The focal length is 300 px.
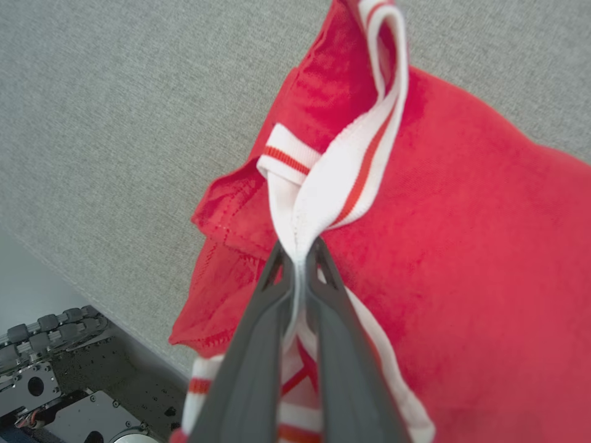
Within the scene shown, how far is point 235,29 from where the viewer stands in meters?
0.17

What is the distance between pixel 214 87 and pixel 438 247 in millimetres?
142

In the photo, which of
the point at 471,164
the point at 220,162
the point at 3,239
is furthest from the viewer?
the point at 3,239

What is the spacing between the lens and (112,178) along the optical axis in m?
0.17

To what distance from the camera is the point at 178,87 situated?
0.548 ft

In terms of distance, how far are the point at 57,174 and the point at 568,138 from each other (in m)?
0.28

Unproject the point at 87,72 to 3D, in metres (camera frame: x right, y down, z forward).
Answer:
(-0.126, -0.090, 0.174)

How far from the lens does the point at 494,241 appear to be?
0.450ft

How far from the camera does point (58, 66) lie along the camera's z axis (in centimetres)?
17.7

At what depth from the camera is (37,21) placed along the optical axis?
180mm

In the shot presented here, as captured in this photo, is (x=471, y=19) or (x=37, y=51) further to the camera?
(x=37, y=51)

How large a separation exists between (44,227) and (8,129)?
69mm

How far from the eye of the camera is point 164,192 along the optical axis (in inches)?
6.58

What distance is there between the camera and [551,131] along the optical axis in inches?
5.86

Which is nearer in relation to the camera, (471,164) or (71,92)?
(471,164)

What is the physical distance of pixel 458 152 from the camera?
0.14 meters

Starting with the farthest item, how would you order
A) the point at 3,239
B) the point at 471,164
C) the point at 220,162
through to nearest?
the point at 3,239
the point at 220,162
the point at 471,164

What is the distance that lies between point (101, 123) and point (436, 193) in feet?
0.62

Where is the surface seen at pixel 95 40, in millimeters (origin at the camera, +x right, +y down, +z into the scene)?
(-122, -110, 175)

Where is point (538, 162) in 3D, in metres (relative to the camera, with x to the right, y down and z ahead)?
(0.111, -0.027, 0.138)

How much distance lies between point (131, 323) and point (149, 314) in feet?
0.05

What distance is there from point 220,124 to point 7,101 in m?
0.15
